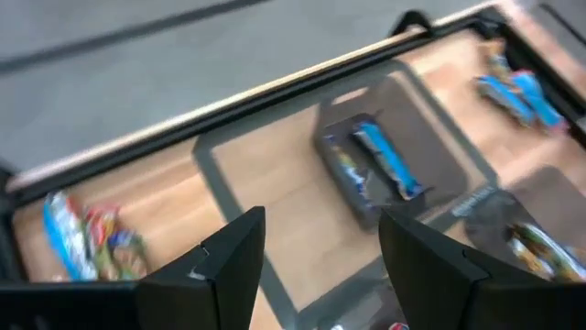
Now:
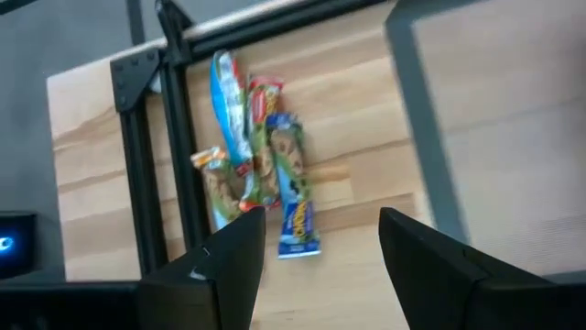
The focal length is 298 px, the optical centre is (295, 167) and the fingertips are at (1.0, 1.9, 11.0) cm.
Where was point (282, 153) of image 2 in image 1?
[126, 264]
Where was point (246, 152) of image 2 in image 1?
[92, 272]
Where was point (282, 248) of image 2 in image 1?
out of view
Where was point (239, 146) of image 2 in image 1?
[83, 268]
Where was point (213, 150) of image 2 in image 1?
[55, 278]
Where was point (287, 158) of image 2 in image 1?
[132, 266]
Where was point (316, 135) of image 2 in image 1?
[154, 242]
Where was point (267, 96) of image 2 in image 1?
[105, 221]
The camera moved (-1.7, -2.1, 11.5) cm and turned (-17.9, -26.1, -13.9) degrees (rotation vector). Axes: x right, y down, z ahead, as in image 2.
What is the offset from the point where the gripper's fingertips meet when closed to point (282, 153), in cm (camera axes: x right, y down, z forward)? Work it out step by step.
Match in image 1: (126, 264)
Lens distortion: small, but there's too little parallax to triangulate reliably
Depth: about 27.4 cm
Right of the camera = (x - centre x) * depth / focal length = (282 - 295) * 27.4 / 298 = -1.2 cm
Down from the camera = (y - centre y) * depth / focal length = (153 - 167) * 27.4 / 298 = -1.3 cm
Offset = (right, down, depth) - fingertips = (-1.2, -1.3, 27.4) - (1.0, 1.9, 11.0) = (-2.2, -3.2, 16.4) cm
Between the fingers? no
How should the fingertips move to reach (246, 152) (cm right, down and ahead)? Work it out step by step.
Match in image 1: (92, 272)
Lens distortion: small, but there's too little parallax to triangulate reliably
Depth: about 27.9 cm
Right of the camera = (x - centre x) * depth / focal length = (246 - 295) * 27.9 / 298 = -4.6 cm
Down from the camera = (y - centre y) * depth / focal length = (152 - 167) * 27.9 / 298 = -1.4 cm
Offset = (right, down, depth) - fingertips = (-4.6, -1.4, 27.9) - (1.0, 1.9, 11.0) = (-5.6, -3.3, 16.9) cm
Between the fingers? no
